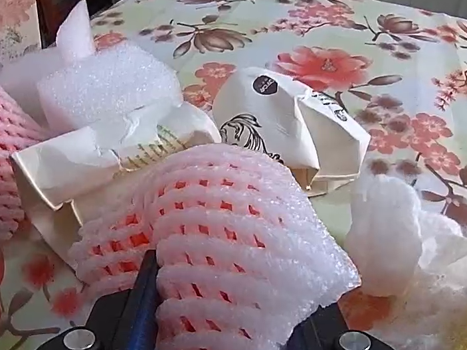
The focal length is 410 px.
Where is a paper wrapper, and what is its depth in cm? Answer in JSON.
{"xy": [269, 113], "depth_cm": 19.9}
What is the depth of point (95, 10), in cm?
205.7
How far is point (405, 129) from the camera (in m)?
0.255
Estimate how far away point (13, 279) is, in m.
0.187
